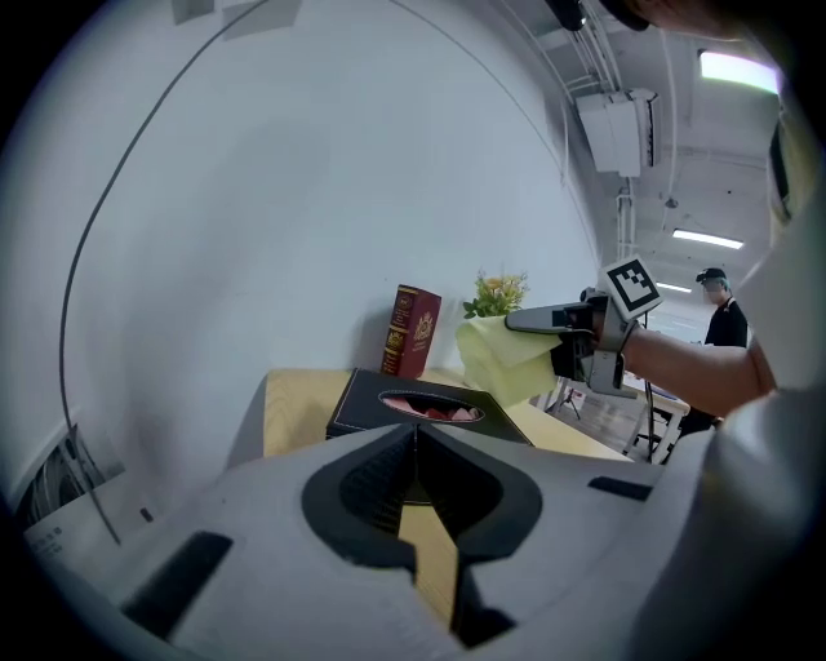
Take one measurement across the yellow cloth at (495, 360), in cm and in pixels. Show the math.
Real size ≈ 12.9 cm
Edge pixels: (459, 357), (551, 367)
Apparent size = sqrt((551 - 459)^2 + (367 - 357)^2) = 93 px
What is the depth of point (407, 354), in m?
0.399
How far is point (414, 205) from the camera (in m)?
0.454
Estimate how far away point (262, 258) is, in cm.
29.9
